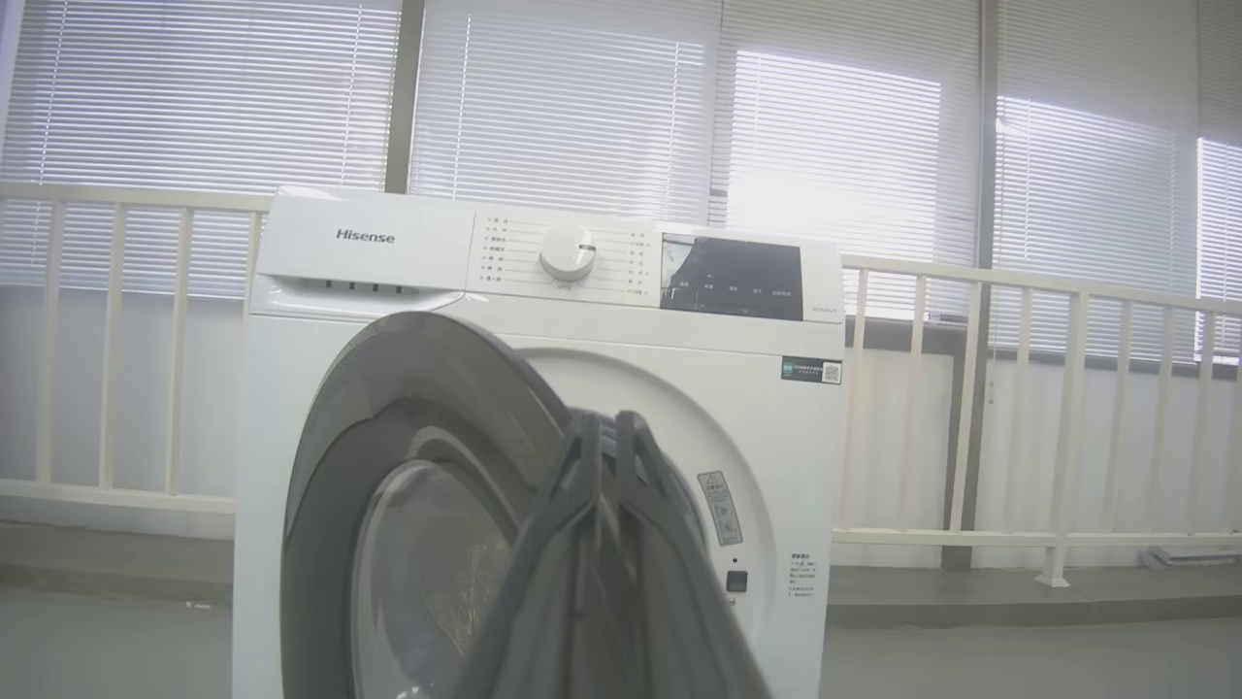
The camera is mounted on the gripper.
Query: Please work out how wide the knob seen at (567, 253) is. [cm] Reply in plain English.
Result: Width-wise, the knob seen at (567, 253) comes in at 5.3 cm.
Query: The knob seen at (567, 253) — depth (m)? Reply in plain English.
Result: Along the camera's viewing axis, the knob seen at (567, 253) is 0.468 m out.
